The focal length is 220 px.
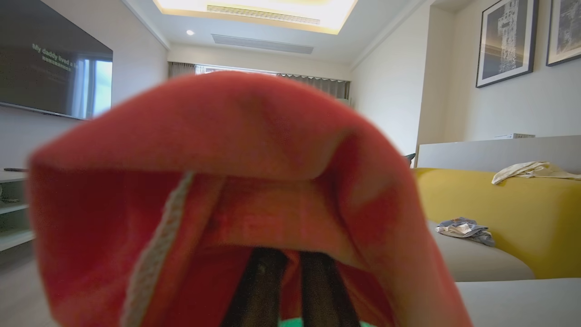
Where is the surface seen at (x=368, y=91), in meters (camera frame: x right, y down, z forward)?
(1.046, -0.952, 2.956)

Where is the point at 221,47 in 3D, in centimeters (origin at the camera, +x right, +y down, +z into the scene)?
(-99.6, -170.9, 327.9)

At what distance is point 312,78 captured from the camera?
11.434ft

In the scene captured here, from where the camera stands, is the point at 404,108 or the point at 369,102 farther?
the point at 369,102

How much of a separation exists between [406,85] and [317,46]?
4.865 ft

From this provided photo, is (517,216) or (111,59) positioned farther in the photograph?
(111,59)

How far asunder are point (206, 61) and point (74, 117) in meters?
2.041

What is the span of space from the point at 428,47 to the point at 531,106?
0.972 m

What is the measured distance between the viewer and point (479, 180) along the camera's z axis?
1.071 meters

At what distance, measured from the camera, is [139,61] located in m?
2.526

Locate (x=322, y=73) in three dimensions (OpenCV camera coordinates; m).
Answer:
(0.518, -1.394, 3.479)

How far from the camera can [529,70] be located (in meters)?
1.341

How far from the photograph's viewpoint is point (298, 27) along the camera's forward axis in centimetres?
272.0

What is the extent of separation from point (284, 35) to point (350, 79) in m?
1.247

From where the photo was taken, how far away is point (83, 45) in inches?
65.25

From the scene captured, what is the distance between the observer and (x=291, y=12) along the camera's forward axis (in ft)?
8.629

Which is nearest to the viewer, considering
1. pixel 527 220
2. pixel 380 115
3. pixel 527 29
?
pixel 527 220

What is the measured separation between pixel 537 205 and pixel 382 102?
2.010 meters

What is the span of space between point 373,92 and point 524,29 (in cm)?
155.0

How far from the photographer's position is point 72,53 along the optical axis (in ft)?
5.123

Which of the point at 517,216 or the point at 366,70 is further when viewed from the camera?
the point at 366,70

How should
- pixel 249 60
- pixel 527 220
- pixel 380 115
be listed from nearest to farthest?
pixel 527 220 < pixel 380 115 < pixel 249 60

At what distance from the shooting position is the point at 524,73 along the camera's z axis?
4.501 ft
